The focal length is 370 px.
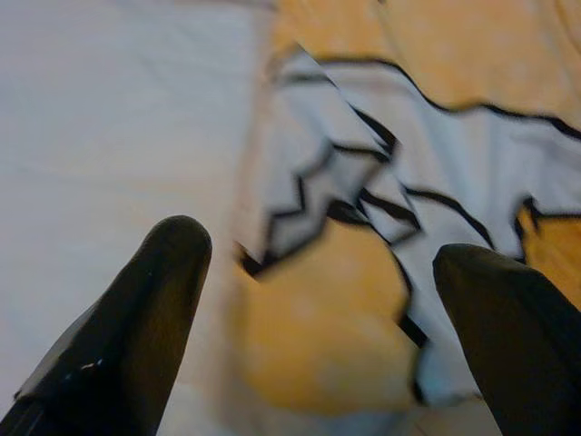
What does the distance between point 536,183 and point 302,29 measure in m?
0.171

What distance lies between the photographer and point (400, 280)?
0.164 meters

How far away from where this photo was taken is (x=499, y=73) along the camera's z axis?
0.226 meters

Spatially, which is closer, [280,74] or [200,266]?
[200,266]

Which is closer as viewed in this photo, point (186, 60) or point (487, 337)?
point (487, 337)

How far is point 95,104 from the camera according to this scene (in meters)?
0.239

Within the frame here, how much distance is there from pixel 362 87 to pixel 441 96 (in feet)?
0.157

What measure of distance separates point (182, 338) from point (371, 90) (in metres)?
0.181

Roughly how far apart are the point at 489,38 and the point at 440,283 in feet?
0.667

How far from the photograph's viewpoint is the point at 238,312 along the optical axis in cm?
15.5

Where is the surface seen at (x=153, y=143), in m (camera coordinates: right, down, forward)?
(-0.082, -0.045, 0.219)

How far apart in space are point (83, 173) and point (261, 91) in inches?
4.41

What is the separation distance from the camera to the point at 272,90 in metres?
0.216

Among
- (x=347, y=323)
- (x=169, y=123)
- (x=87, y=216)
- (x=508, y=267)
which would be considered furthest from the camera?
(x=169, y=123)

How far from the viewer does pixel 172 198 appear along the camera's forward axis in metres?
0.194

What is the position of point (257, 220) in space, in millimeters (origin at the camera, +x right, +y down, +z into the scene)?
(-16, 1, 168)

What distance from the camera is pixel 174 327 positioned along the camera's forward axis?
0.077 m

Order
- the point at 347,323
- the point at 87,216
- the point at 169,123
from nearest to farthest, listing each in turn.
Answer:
the point at 347,323, the point at 87,216, the point at 169,123

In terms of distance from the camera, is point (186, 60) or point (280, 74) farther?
point (186, 60)

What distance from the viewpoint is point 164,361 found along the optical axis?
0.074 m

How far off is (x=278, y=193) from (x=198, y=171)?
0.186 ft

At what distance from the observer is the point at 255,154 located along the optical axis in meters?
0.191

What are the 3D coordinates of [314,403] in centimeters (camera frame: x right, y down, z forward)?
(0.9, 7.5, 15.0)
